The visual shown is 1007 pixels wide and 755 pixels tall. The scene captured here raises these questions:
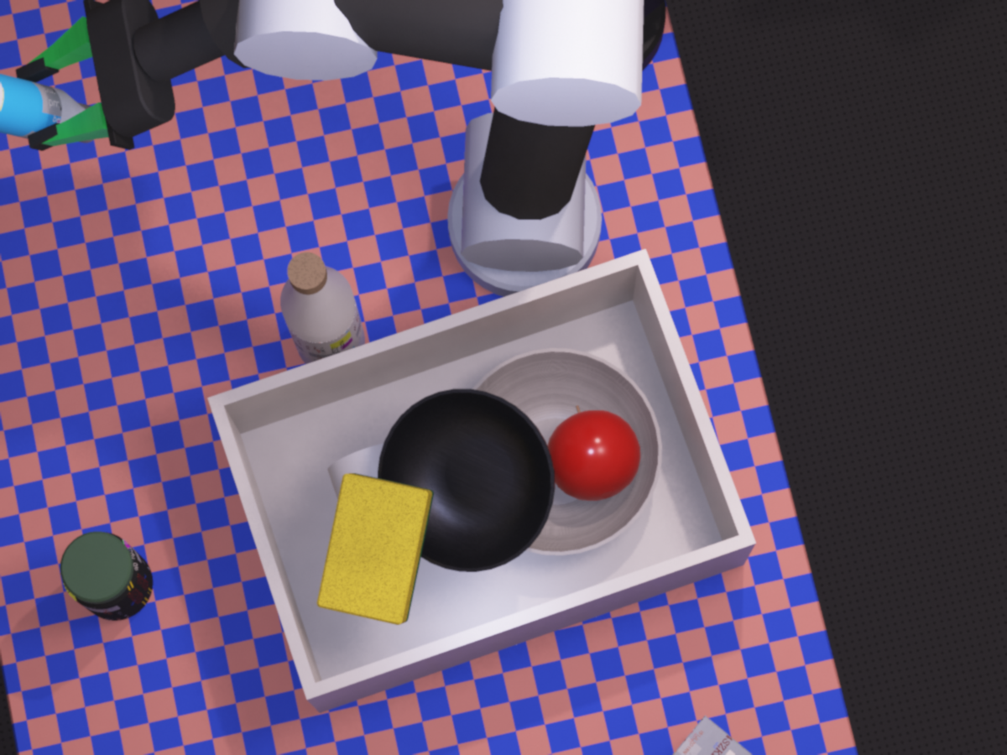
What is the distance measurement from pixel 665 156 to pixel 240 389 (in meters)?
0.44

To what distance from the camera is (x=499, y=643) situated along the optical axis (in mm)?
2047

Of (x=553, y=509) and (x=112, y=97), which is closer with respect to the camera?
(x=112, y=97)

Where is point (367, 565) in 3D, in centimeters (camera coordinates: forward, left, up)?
(198.6, 10.9, -15.1)

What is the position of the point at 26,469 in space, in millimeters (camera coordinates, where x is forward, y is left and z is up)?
(2132, 411, -79)

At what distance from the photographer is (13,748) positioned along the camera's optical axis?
2.73 metres

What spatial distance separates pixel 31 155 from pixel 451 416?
47.2 centimetres

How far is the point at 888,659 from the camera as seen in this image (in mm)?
2739

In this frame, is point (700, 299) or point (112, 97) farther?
point (700, 299)

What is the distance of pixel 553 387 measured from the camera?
212.2 centimetres

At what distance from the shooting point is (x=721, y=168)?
2867mm

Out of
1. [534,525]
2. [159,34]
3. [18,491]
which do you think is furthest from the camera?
[18,491]

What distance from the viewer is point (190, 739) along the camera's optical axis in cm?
207.9

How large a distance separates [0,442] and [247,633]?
0.27 metres

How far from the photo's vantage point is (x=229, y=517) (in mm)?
2120

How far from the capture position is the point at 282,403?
81.95 inches

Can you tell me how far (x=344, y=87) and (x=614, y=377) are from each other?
366mm
